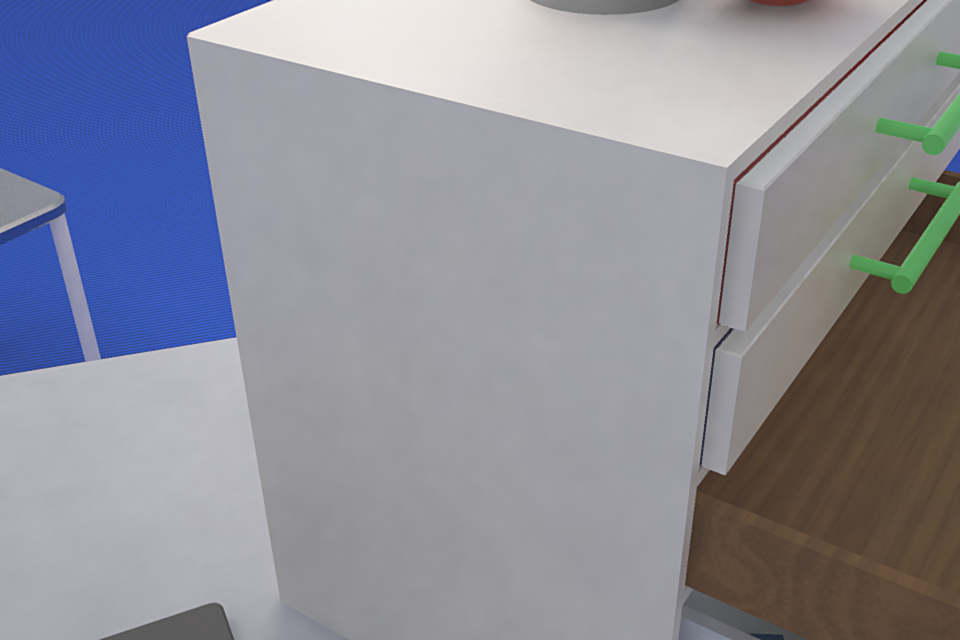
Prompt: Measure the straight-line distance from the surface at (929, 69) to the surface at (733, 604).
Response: 32.3 centimeters or so.

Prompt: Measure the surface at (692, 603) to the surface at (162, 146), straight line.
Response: Approximately 284.4 centimeters.

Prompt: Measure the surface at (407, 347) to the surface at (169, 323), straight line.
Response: Just about 195.8 centimeters.

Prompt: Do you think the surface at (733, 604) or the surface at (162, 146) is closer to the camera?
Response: Pretty sure it's the surface at (733, 604).

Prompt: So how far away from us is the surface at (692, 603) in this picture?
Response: 65.9 centimeters.

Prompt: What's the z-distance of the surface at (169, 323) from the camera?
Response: Somewhere near 242.8 centimeters.

